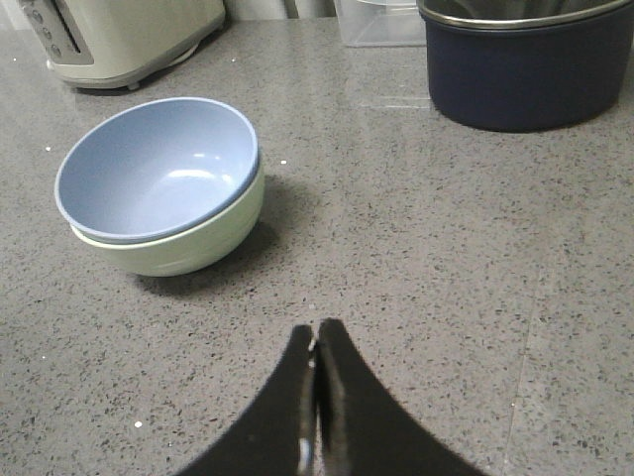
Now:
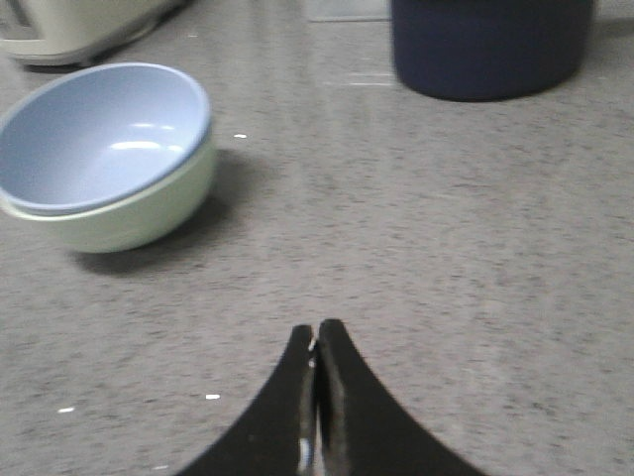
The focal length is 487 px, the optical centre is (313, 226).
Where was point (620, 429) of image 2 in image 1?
out of view
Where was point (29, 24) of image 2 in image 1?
[80, 50]
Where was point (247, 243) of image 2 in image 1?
[295, 270]
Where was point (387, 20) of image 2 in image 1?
[422, 46]
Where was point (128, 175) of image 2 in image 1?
[181, 201]
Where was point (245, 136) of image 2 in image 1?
[288, 162]
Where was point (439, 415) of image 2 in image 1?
[486, 447]
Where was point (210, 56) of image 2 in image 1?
[251, 80]
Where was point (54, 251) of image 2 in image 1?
[114, 273]
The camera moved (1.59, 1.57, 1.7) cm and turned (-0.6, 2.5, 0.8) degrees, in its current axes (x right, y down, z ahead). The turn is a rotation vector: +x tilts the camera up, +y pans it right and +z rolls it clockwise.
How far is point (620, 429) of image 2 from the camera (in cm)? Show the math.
In image 1: out of view, so can't triangulate
Depth ≈ 19.2 cm
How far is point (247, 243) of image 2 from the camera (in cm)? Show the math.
In image 1: (295, 270)
Lens distortion: small
With the camera's turn undone = (295, 270) rotated by (0.6, -2.5, -0.8) degrees = (274, 265)
Parallax in x = 274 − 247 = 27 px
Pixels from centre = 274 − 313 = -39 px
Depth = (focal length × move right − pixels from centre × move ahead) ÷ parallax = (487 × 1.59 − (-39) × 1.7) ÷ 27 = (774.33 − (-66.3)) ÷ 27 = 840.63 ÷ 27 = 31.1 cm
